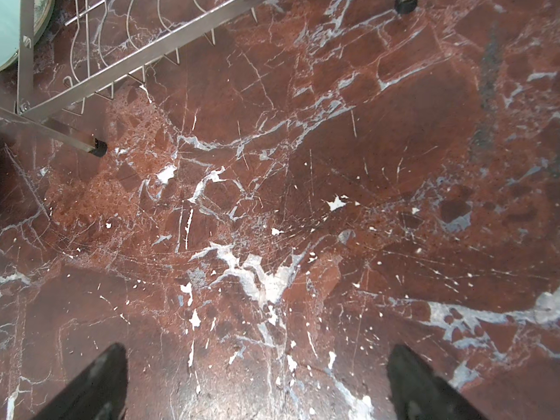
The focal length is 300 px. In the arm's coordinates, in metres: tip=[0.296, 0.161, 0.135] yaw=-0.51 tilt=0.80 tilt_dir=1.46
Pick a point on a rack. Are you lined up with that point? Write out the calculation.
Rack: pixel (97, 3)
Where the gripper would land if lowered straight down: (317, 309)
Offset right in the image ≈ -0.251 m
Offset up in the image ≈ 0.330 m
Image right, in the arm's axes = (cos(yaw), sin(yaw)) = (cos(-0.51), sin(-0.51)) = (0.873, -0.488)
Image up, in the arm's axes = (-sin(yaw), cos(yaw)) = (0.488, 0.873)
Move = offset right × image right + offset up × image up = -0.251 × (0.873, -0.488) + 0.330 × (0.488, 0.873) = (-0.058, 0.411) m
Goal = tip + move = (0.296, 0.161) + (-0.058, 0.411) = (0.238, 0.572) m
Distance to move = √((-0.058)² + 0.411²) = 0.415 m
Lined up (within 0.02 m)? 0.415 ≥ 0.02, so no
